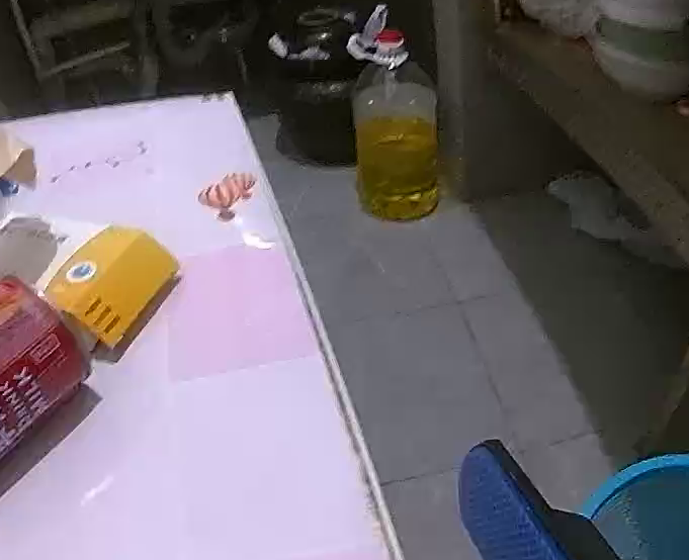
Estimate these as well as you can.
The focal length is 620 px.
viewer distance to the point at x=354, y=70 = 119.6 cm
point-to-point distance the point at x=491, y=437–the point at x=654, y=187 = 38.9 cm
depth reading for the point at x=256, y=383 = 28.5 cm
the point at x=368, y=30 distance from viewpoint = 125.4 cm
